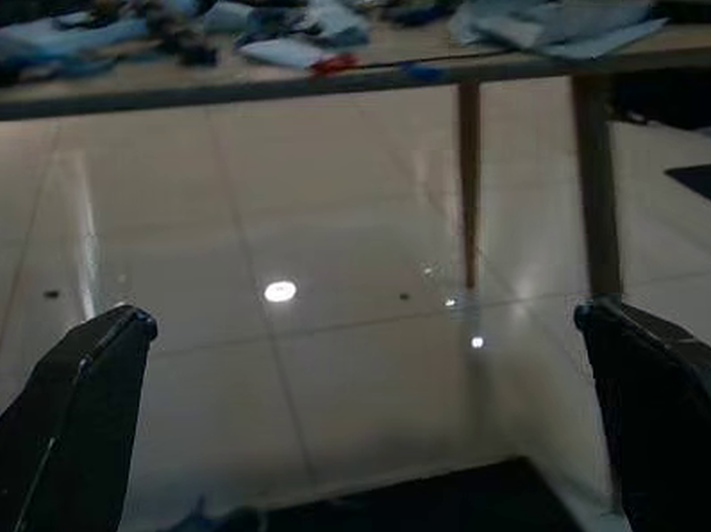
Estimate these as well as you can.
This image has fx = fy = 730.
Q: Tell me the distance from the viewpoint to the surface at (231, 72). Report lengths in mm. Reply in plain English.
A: Looks like 734 mm.
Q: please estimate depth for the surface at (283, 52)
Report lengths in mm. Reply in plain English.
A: Estimated at 762 mm.
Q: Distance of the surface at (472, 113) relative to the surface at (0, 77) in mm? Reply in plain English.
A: Somewhere around 894 mm.
